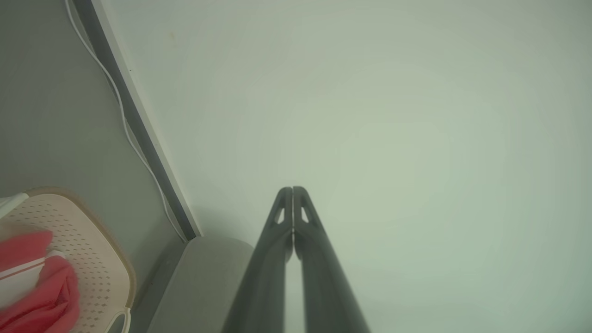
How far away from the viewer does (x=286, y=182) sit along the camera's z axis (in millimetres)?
753

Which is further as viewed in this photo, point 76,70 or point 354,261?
point 354,261

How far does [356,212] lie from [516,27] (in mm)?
649

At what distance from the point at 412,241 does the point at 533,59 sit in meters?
0.67

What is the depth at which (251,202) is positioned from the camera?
81.1 cm

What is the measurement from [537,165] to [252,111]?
0.89m

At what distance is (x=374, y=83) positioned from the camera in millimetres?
573

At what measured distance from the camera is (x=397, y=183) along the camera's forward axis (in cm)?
73.6

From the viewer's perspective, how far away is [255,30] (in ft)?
1.70

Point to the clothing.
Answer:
(41,287)

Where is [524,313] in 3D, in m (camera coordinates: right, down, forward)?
(1.215, 0.734, 1.114)

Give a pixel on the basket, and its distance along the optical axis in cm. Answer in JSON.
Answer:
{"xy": [87, 241], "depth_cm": 38.9}

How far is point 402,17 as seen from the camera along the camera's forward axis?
0.49 meters

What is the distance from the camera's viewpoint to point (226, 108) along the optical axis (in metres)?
0.62

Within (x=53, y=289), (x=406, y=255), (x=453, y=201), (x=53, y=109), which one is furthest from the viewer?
(x=406, y=255)

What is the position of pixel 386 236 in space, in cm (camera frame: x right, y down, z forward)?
(34.7, 23.4, 86.5)

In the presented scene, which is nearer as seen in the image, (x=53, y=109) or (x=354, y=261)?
(x=53, y=109)

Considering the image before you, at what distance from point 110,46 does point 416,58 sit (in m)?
0.75

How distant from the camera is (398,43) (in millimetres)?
520
